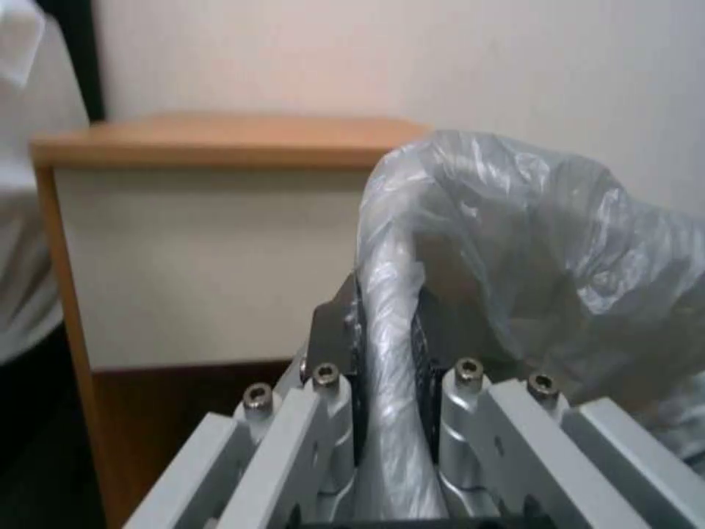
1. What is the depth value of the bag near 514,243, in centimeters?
16.1 cm
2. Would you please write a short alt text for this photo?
A robot gripper holds translucent plastic in front of a wood-trimmed cabinet with a pale front panel.
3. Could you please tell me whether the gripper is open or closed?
Closed on some plastic
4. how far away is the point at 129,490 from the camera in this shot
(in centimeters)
42.5 cm
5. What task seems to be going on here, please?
Handling a plastic bag
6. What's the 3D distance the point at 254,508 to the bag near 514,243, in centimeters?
13.9 cm
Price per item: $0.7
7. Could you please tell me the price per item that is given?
The price given is $0.7 per item.
